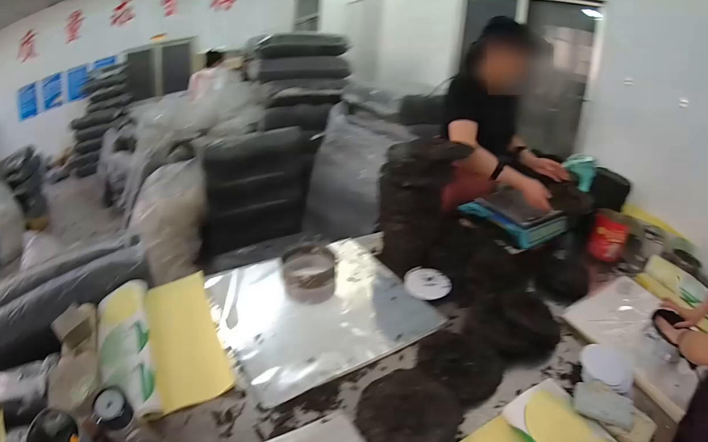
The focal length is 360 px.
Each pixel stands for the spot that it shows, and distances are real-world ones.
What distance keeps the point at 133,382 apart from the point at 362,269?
2.368 ft

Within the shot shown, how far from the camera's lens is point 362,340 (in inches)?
31.82

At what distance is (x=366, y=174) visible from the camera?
2.144m

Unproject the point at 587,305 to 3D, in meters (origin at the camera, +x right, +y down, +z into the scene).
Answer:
(0.736, 0.242, 0.918)

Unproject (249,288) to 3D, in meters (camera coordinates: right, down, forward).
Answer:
(-0.304, 0.187, 0.982)

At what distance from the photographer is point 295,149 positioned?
252.4 centimetres

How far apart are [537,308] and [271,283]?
0.751 metres

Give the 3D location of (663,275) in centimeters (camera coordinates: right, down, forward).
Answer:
(127.0, 16.2, 103.6)

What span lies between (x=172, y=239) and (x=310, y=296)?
1.236 meters

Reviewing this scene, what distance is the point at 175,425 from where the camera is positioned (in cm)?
55.8

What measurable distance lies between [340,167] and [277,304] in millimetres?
1503

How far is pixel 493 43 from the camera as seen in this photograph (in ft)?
4.305

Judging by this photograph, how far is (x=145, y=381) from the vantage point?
24.73 inches

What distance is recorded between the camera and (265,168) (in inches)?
99.41

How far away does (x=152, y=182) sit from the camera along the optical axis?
194.0 cm

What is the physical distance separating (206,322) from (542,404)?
83.5 centimetres

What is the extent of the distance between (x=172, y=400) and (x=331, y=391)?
0.350m

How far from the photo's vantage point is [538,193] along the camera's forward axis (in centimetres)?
106.5
